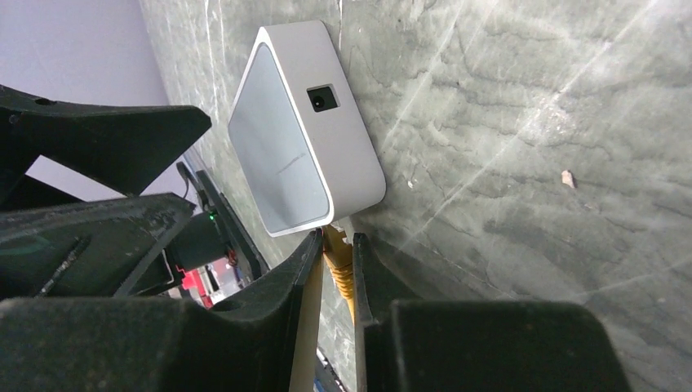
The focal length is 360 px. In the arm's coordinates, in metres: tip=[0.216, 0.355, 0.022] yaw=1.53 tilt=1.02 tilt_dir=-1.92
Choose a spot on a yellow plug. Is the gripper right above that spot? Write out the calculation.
Yellow plug: at (337, 256)
Where the gripper would land: (338, 238)
Error right in the picture ≈ 0.004 m
Error up in the picture ≈ -0.005 m
Picture right, in the arm's axes = (cos(yaw), sin(yaw)) = (cos(1.53), sin(1.53)) = (0.041, 0.999)
Picture up, in the arm's axes = (-sin(yaw), cos(yaw)) = (-0.999, 0.041)
Move = error right × picture right + error up × picture up = 0.004 × (0.041, 0.999) + (-0.005) × (-0.999, 0.041) = (0.005, 0.004) m
New position = tip + move = (0.216, 0.355) + (0.005, 0.004) = (0.221, 0.359) m
Distance to move = √(0.005² + 0.004²) = 0.006 m
Lined up (within 0.02 m)? 0.006 < 0.02, so yes
